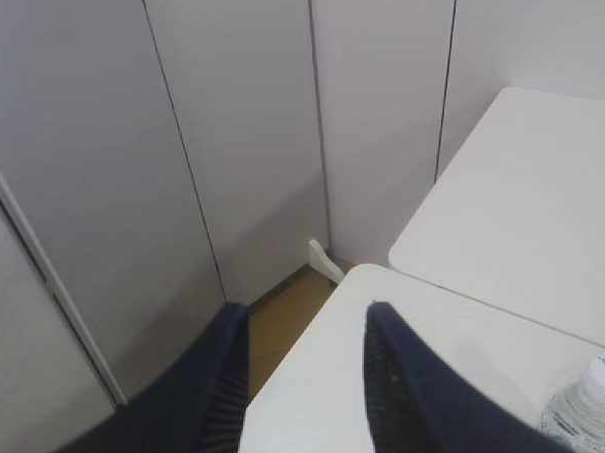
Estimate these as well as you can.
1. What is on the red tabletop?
The tabletop is white, not red; a clear bottle-like object is on it.
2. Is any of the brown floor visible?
Yes, between the panels and table.
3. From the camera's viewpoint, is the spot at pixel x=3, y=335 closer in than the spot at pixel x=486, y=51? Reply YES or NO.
YES
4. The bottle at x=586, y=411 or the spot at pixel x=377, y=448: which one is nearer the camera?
the spot at pixel x=377, y=448
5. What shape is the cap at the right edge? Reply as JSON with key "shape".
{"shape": "round"}
